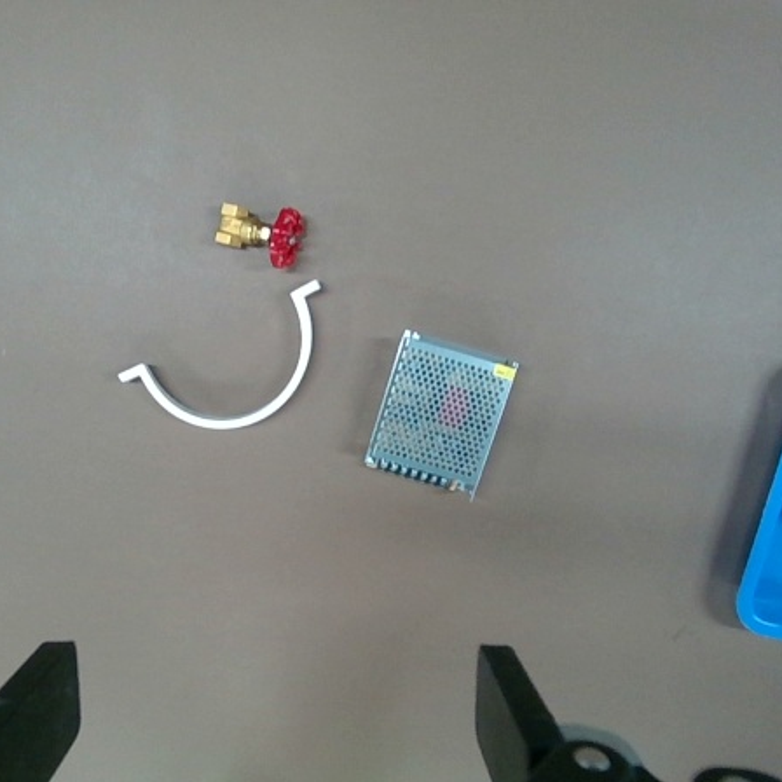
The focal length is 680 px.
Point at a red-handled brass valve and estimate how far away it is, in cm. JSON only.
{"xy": [238, 231], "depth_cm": 58.4}
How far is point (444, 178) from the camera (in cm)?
59.5
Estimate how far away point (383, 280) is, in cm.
61.1
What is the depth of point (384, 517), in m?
0.648
